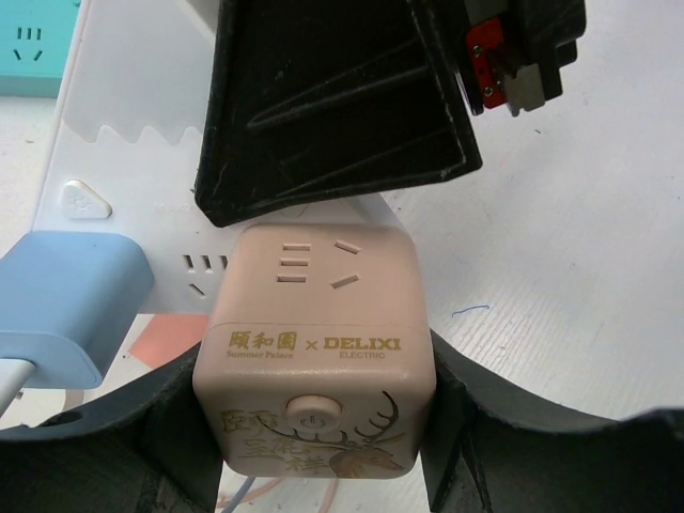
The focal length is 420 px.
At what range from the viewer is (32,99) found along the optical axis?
29.4 cm

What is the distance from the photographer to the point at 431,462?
0.110 meters

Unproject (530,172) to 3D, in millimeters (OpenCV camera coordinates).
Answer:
(122, -59, 278)

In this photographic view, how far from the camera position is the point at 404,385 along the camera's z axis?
0.294 feet

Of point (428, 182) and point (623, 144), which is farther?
point (623, 144)

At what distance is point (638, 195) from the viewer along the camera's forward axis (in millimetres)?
274

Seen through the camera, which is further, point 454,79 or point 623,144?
point 623,144

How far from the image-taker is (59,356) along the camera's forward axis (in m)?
0.111

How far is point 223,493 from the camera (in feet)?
0.756

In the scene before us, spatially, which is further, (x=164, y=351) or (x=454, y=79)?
(x=164, y=351)

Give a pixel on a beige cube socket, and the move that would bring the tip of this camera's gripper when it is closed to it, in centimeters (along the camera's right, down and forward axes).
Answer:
(315, 331), offset (0.1, -0.8, -5.2)

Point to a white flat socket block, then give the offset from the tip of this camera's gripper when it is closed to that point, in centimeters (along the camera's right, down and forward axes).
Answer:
(128, 118), offset (-5.3, -6.4, -3.3)

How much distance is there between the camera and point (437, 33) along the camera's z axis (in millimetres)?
77

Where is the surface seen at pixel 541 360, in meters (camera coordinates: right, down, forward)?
(0.115, 0.060, 0.248)

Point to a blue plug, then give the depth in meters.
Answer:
(64,305), 0.112 meters

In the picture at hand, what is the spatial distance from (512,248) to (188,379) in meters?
0.224

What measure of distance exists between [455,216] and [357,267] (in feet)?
0.578

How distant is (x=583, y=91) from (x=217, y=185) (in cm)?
29.0

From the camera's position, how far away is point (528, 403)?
0.077m

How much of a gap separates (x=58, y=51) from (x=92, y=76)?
21.4 cm
